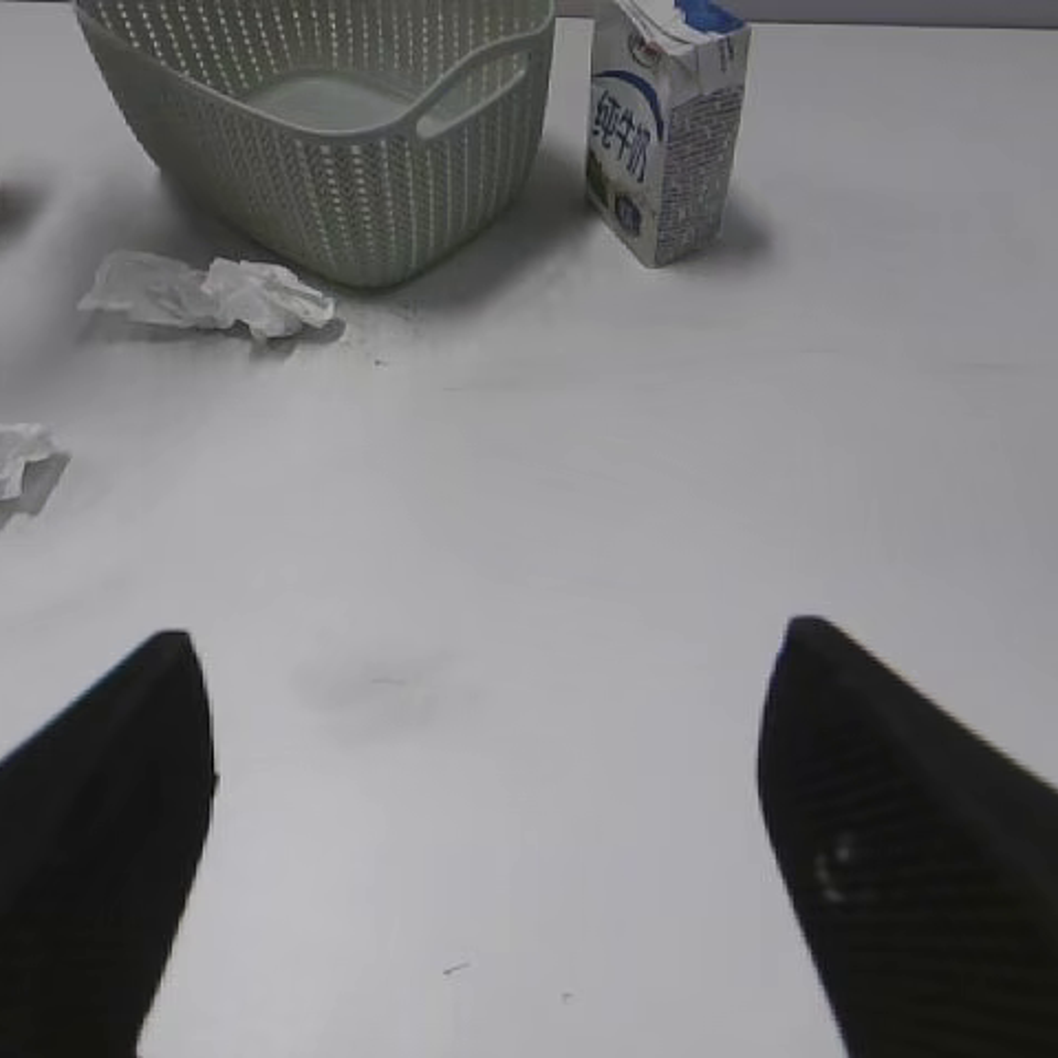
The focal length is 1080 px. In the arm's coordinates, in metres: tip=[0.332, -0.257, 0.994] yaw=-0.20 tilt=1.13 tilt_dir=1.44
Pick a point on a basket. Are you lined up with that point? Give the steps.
Basket: pixel (360, 195)
Where the gripper would land if lowered vertically: below the image
Offset right in the image: about -0.065 m
Offset up in the image: about 0.312 m
Image right, in the arm's axes = (cos(yaw), sin(yaw)) = (cos(-0.20), sin(-0.20)) = (0.980, -0.199)
Image up, in the arm's axes = (-sin(yaw), cos(yaw)) = (0.199, 0.980)
Move = offset right * image right + offset up * image up = -0.065 * (0.980, -0.199) + 0.312 * (0.199, 0.980) = (-0.002, 0.319) m
Target = tip + move = (0.332, -0.257) + (-0.002, 0.319) = (0.330, 0.062) m
Distance to move = sqrt((-0.002)^2 + 0.319^2) = 0.319 m
Lined up (within 0.02 m)? 0.319 >= 0.02, so no
